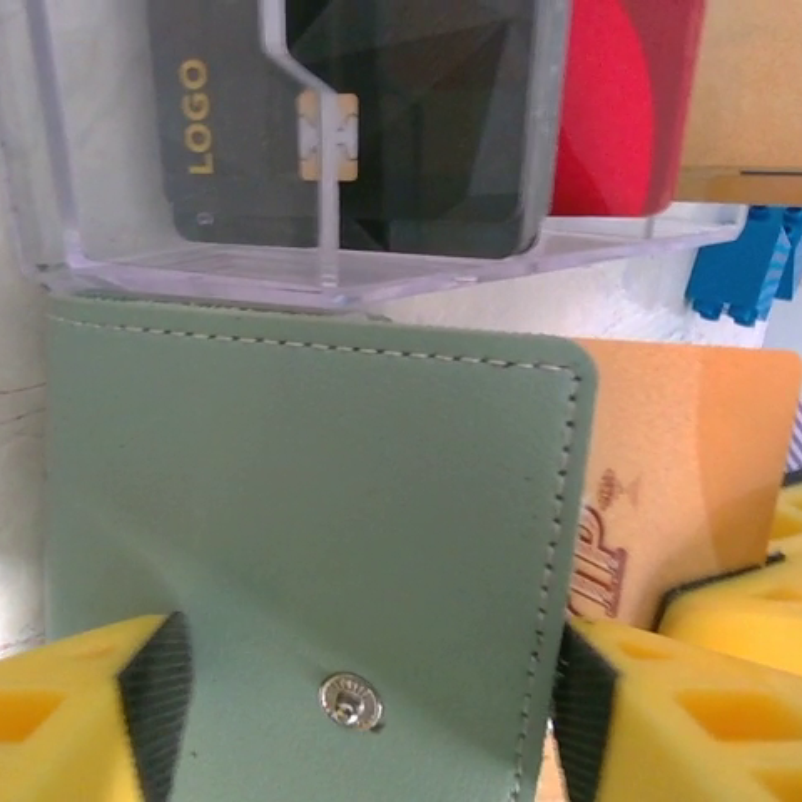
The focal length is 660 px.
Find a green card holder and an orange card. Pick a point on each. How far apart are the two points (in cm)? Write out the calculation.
Green card holder: pixel (321, 485), depth ≈ 8.1 cm
Orange card: pixel (689, 468), depth ≈ 9.0 cm
Offset across the image ≈ 5.0 cm
Depth offset = 9.0 - 8.1 = 0.9 cm
Straight-line distance = sqrt(offset across the image^2 + depth offset^2) = sqrt(5.0^2 + 0.9^2) = 5.1 cm
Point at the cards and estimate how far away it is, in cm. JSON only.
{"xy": [238, 134], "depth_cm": 9.2}
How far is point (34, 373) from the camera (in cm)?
10.0
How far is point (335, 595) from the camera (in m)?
0.082
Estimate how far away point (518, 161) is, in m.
0.081
